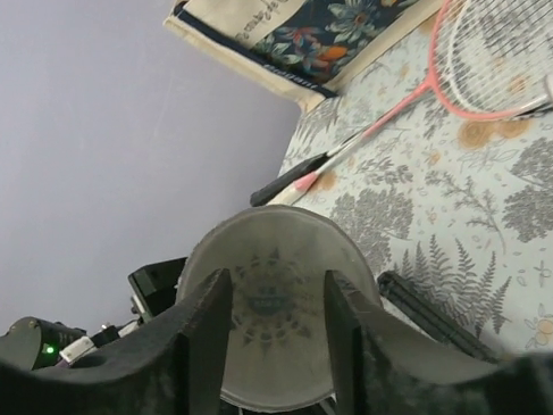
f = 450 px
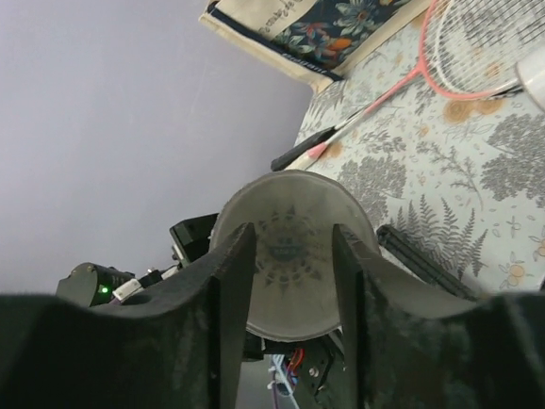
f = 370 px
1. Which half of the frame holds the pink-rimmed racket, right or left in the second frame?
right
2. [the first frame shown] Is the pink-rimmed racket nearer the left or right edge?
right
